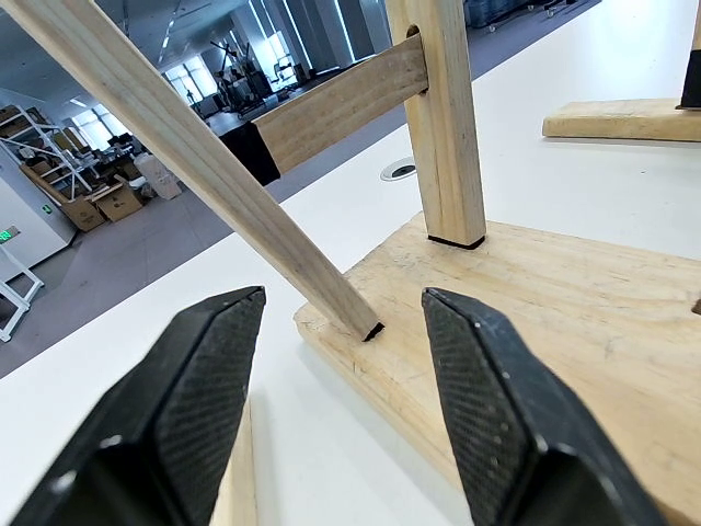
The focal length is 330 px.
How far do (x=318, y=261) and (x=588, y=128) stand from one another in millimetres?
294

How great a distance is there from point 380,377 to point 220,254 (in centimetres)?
32.5

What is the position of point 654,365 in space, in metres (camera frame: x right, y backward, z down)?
(0.109, -0.119, 0.031)

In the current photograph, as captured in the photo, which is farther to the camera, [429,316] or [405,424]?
[405,424]

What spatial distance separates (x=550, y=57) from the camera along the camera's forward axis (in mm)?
508

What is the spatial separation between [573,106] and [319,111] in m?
0.295

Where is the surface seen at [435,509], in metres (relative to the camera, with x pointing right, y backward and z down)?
(0.035, -0.135, 0.093)

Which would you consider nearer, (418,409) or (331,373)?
(418,409)

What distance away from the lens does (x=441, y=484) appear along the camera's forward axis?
14.1cm

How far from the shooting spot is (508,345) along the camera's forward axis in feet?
0.209

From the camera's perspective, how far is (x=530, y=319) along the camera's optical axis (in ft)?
0.500

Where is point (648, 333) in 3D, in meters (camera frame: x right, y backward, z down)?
(0.115, -0.128, 0.021)

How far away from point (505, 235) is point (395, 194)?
0.180 meters

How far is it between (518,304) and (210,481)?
0.148 metres

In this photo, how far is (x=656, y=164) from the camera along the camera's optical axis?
9.45 inches

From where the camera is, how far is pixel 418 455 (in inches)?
6.03

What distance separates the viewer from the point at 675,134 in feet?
0.802

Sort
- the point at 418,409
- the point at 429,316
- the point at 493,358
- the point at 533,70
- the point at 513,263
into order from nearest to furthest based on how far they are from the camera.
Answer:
the point at 493,358 < the point at 429,316 < the point at 418,409 < the point at 513,263 < the point at 533,70

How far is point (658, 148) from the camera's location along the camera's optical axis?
0.253m

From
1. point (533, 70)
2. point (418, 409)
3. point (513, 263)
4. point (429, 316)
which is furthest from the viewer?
point (533, 70)

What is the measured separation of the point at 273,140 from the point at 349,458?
0.154 metres

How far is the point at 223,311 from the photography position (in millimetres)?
76
